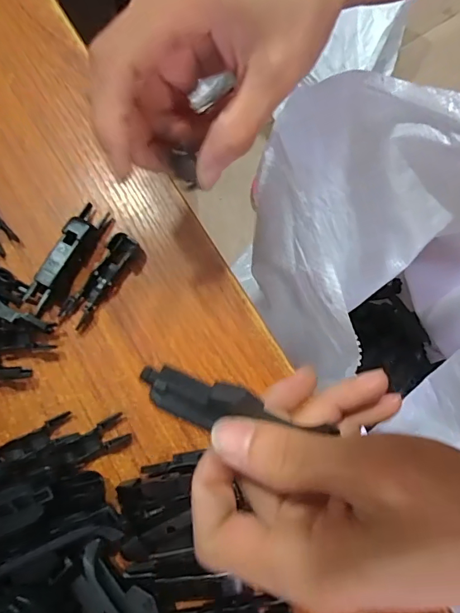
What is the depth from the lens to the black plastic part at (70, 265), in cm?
23.6
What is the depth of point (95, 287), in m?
0.232
